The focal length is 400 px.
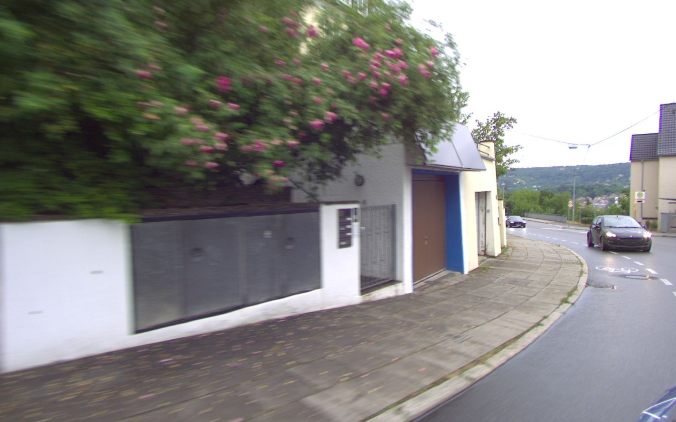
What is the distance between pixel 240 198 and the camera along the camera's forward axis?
525cm

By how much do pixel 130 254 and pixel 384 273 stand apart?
471 centimetres

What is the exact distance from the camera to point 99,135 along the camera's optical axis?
4.01 m

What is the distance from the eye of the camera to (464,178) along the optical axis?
9.94m

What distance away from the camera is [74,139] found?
3463 mm

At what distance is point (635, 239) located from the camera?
16.3 m

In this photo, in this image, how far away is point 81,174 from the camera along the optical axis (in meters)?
3.65

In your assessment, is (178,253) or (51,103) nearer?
(51,103)

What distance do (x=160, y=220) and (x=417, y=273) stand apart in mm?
5634

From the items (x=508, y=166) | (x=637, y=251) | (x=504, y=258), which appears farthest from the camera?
(x=508, y=166)

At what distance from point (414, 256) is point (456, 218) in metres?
2.10

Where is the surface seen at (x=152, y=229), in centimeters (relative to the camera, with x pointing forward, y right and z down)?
(414, -191, 18)

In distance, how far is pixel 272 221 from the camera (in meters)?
5.17

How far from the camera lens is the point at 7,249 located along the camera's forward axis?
3.33 meters

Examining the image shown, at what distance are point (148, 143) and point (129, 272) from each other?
132 cm

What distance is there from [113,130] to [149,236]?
44.8 inches

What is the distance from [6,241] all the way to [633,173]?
51.7 meters

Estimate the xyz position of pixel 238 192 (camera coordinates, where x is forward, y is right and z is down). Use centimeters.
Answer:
(522, -129, -23)

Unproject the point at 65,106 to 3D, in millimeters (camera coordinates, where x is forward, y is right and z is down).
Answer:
(3162, -2159, -796)

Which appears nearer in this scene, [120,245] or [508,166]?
[120,245]

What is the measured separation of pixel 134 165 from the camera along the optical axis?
3966mm

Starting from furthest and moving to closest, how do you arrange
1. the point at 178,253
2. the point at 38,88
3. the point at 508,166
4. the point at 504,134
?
1. the point at 508,166
2. the point at 504,134
3. the point at 178,253
4. the point at 38,88

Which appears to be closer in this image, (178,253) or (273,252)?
(178,253)
